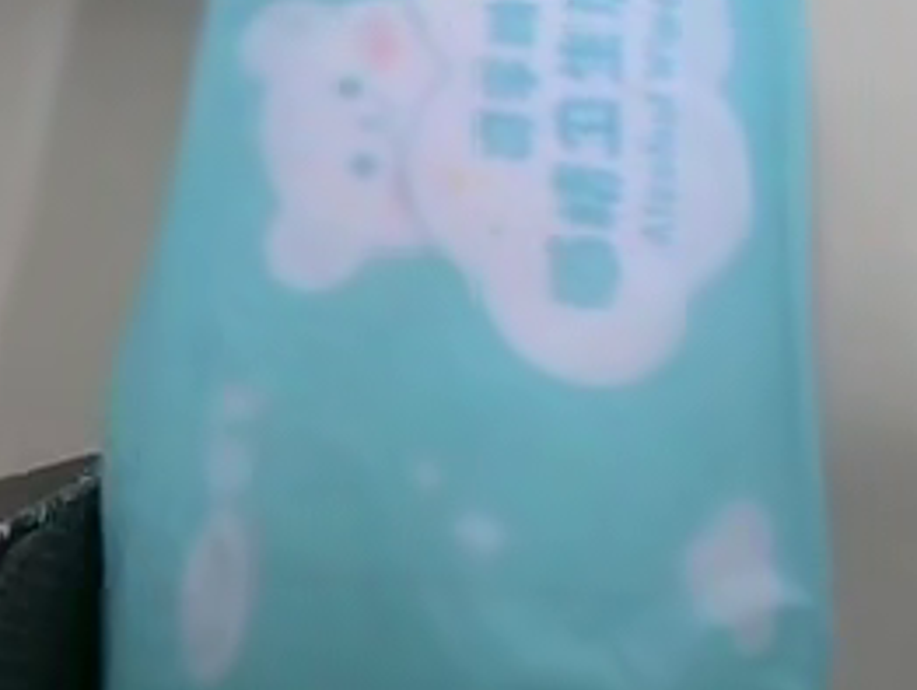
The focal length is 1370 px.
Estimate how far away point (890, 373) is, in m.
0.112
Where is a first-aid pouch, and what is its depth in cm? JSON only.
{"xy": [463, 499], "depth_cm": 8.1}
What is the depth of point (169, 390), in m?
0.085
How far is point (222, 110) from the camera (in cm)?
9.5
